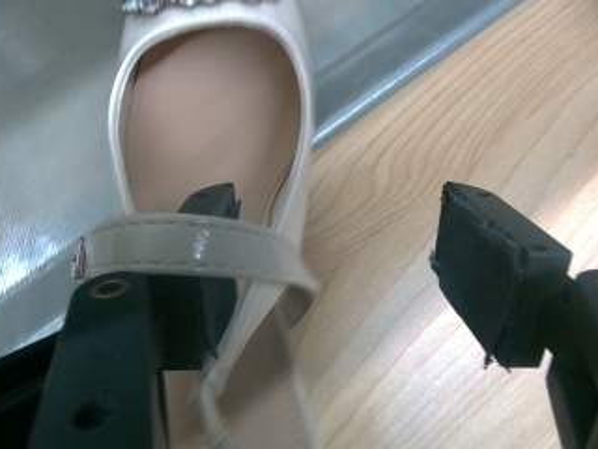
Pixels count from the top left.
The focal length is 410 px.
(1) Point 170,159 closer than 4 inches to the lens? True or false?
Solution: false
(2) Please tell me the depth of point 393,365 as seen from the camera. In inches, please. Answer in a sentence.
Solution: It's 6.7 inches away.
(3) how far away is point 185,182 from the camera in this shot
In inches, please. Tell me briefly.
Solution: Estimated at 7.0 inches.
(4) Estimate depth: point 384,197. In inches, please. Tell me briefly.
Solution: Maybe 7.1 inches.
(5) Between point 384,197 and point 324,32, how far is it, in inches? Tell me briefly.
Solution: About 3.3 inches.
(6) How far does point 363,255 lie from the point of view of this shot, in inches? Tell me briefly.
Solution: About 7.0 inches.
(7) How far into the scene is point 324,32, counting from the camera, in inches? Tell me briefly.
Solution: Looks like 7.5 inches.
